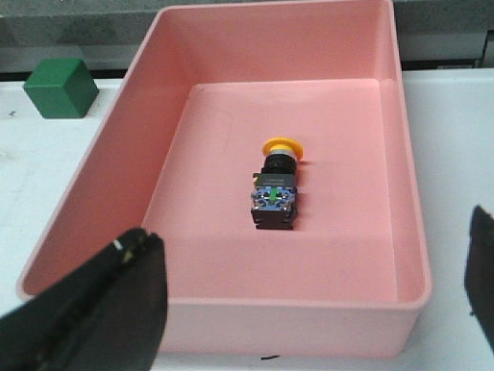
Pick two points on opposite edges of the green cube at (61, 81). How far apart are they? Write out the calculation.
Actual size ≈ 6.4 cm
Opposite edges: (61, 59), (61, 117)
Apparent size = 117 − 59 = 58 px
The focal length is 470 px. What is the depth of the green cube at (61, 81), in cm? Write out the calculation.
Distance = focal length × actual size ÷ apparent size = 470 × 6.4 ÷ 58 = 51.9 cm
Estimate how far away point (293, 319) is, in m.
0.27
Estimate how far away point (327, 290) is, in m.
0.36
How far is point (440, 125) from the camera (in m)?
0.48
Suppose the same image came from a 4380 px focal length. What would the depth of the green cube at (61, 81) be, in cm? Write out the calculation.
Distance = focal length × actual size ÷ apparent size = 4380 × 6.4 ÷ 58 = 483.3 cm
